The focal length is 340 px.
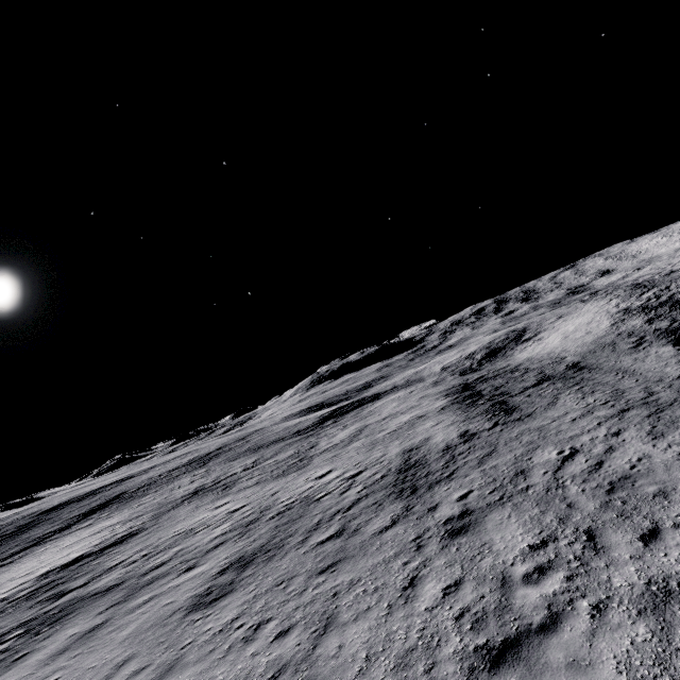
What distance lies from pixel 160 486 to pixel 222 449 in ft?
34.3

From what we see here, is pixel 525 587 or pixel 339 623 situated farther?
pixel 339 623

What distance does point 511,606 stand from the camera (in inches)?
253

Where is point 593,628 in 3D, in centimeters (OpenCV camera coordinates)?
(406, 462, 544)

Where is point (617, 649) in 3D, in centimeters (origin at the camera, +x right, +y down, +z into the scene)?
(408, 455, 500)

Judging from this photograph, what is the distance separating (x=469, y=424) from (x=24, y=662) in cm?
2058

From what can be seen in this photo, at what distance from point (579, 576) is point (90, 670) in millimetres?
12856

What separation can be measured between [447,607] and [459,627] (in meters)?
0.61

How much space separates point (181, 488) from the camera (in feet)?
113

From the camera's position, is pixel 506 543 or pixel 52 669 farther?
pixel 52 669

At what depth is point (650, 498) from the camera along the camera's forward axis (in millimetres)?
8000

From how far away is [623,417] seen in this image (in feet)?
42.7

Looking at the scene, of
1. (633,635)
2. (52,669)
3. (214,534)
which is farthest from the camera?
(214,534)

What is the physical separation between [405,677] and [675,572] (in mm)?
5004

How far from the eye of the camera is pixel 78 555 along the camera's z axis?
79.2 feet

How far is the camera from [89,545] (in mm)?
25594

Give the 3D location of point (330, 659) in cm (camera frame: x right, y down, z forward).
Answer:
(-18, 633, 674)

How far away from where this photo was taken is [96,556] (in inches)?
872

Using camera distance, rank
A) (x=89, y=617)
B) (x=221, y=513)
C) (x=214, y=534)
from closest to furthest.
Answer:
(x=89, y=617) < (x=214, y=534) < (x=221, y=513)

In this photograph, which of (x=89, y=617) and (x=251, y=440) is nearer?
(x=89, y=617)

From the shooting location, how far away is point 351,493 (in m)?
15.9

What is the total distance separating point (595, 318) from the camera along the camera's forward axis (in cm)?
3712

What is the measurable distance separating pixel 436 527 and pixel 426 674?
4.76m
